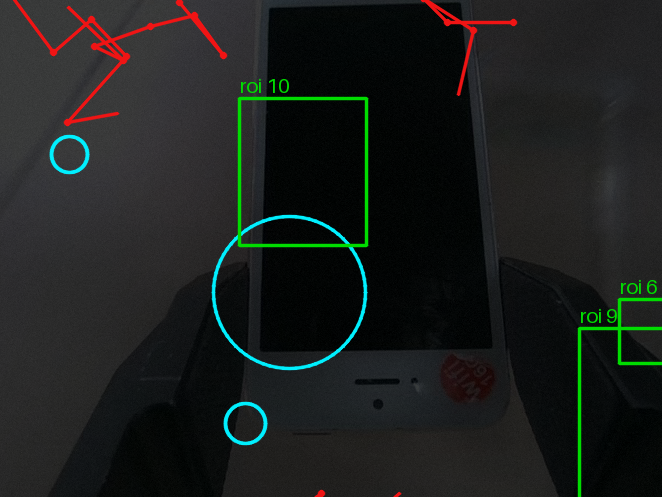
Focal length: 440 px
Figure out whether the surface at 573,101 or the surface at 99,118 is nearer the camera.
the surface at 573,101

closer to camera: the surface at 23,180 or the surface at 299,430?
the surface at 299,430

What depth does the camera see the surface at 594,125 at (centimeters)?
about 15.9 cm

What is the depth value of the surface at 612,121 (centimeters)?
about 15.8 cm

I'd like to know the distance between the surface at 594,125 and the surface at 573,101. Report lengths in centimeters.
about 1.2 cm

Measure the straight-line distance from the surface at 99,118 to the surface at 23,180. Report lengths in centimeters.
about 4.5 cm

